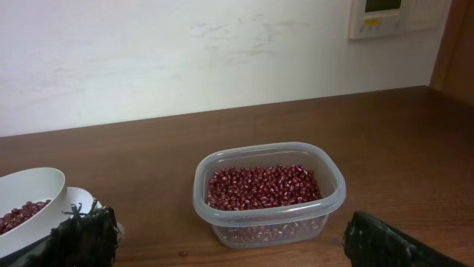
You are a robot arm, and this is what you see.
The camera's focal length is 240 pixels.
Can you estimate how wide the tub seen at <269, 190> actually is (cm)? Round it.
15 cm
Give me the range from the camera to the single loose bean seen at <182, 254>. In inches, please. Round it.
11 in
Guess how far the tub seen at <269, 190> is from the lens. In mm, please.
296 mm
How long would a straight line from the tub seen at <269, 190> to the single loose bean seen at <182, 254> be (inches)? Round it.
5 in
